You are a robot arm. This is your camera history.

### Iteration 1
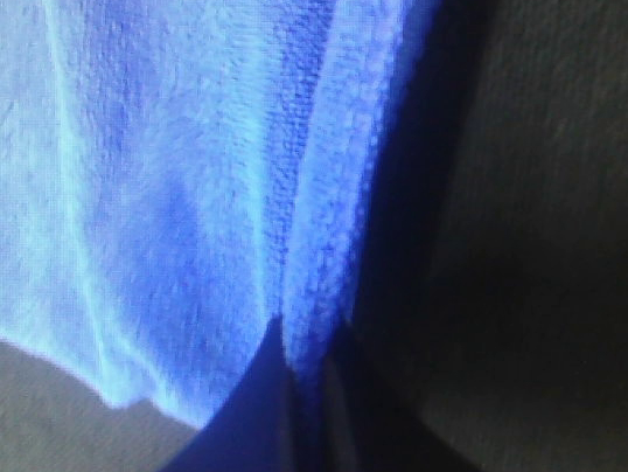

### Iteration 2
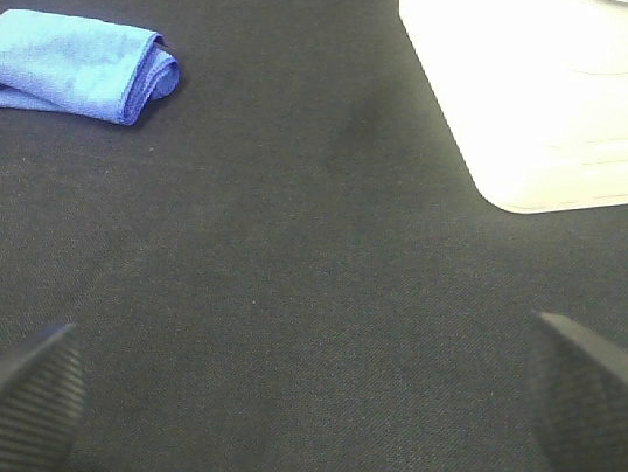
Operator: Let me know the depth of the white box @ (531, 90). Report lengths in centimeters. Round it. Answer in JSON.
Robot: {"value_cm": 34}
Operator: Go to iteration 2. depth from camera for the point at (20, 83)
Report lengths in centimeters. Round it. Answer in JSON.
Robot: {"value_cm": 49}
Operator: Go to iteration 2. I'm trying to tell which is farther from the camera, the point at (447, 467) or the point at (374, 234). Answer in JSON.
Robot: {"value": "point at (374, 234)"}
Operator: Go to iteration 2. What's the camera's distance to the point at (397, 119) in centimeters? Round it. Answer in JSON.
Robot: {"value_cm": 51}
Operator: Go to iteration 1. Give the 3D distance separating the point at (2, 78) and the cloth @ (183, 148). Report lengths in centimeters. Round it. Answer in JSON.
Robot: {"value_cm": 6}
